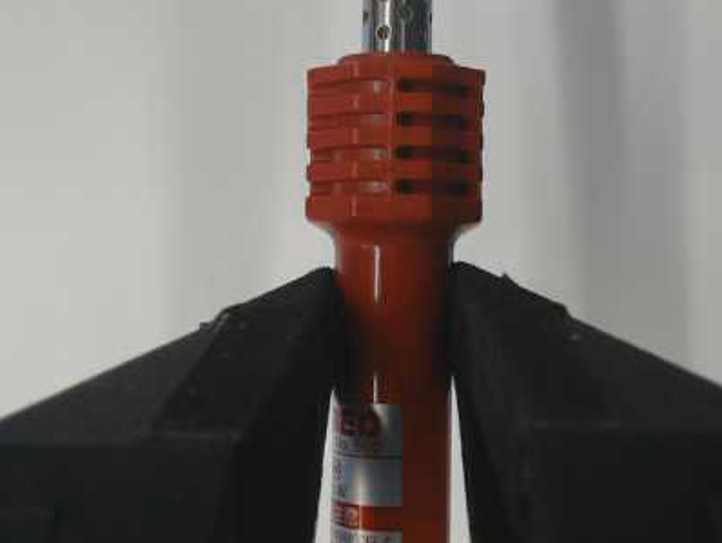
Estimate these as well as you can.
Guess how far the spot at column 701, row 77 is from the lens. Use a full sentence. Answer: The spot at column 701, row 77 has a depth from the camera of 23.1 centimeters.
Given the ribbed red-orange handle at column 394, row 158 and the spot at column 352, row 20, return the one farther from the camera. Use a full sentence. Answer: Between the ribbed red-orange handle at column 394, row 158 and the spot at column 352, row 20, the one lying at greater depth is the spot at column 352, row 20.
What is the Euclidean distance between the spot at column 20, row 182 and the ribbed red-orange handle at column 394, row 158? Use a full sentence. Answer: The segment joining the spot at column 20, row 182 and the ribbed red-orange handle at column 394, row 158 has a length of 10.0 centimeters.
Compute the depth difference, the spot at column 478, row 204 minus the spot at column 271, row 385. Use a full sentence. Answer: The camera's distance to the spot at column 478, row 204 is greater than its distance to the spot at column 271, row 385 by 5.6 centimeters.
